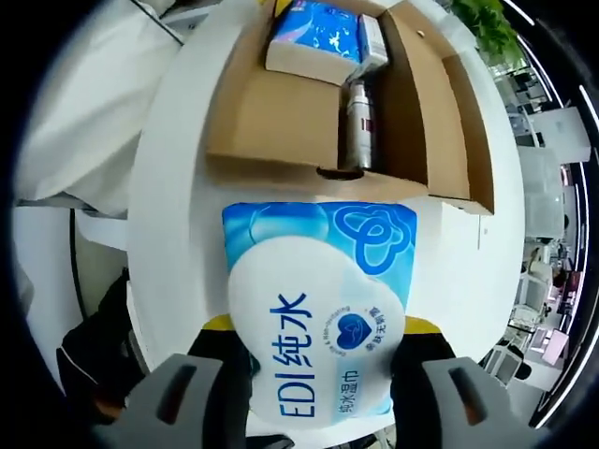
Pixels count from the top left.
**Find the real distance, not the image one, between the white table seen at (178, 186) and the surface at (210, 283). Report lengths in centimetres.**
10.1 cm

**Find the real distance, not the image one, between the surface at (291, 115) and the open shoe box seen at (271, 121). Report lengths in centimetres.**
2.3 cm

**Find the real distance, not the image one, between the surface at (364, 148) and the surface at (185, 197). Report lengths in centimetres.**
18.3 cm

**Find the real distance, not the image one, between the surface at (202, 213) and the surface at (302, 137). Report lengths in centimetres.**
12.6 cm

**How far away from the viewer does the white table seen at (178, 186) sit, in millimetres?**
157 mm

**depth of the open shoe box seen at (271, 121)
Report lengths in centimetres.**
18.0 cm

